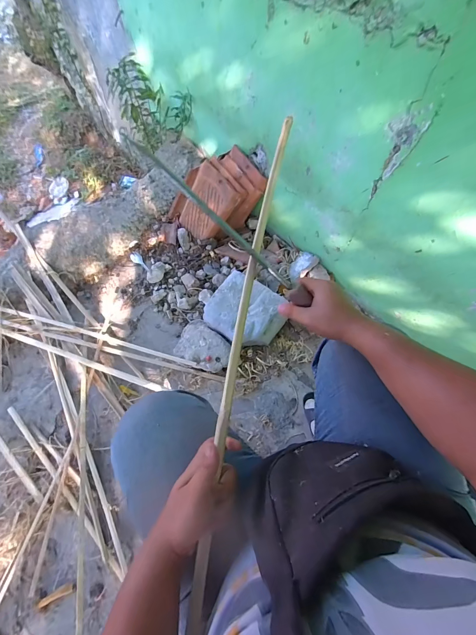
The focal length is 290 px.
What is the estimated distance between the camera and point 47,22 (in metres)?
1.401

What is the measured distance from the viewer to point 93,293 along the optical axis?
3.336ft

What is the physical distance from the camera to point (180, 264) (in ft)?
3.451

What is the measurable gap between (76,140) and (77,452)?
203.3cm

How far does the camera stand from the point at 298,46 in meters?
0.617

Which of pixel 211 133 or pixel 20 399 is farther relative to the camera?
pixel 211 133

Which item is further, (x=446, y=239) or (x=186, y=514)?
(x=446, y=239)

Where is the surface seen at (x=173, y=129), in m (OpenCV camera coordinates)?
(-0.247, -0.717, 1.121)

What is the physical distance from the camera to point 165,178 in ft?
3.732

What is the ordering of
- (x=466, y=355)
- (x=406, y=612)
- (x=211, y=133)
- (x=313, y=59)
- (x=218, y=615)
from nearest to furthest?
(x=406, y=612) < (x=218, y=615) < (x=313, y=59) < (x=466, y=355) < (x=211, y=133)

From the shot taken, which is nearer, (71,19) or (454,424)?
(454,424)

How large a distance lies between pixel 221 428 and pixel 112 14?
1508 mm

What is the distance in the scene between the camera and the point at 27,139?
80.79 inches

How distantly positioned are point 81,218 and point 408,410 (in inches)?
45.94

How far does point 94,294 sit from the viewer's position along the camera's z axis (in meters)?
1.016

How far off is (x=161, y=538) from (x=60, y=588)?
57.2 cm

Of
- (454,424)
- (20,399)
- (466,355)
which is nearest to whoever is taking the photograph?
(454,424)

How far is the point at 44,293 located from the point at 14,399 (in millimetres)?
330

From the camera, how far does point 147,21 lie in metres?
0.956

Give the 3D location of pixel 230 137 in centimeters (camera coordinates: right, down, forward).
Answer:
(-2.6, -58.6, 96.0)

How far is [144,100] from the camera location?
1.148m

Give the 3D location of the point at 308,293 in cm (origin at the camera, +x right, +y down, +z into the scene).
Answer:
(10.6, -3.6, 44.6)

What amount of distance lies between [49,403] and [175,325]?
1.395 feet
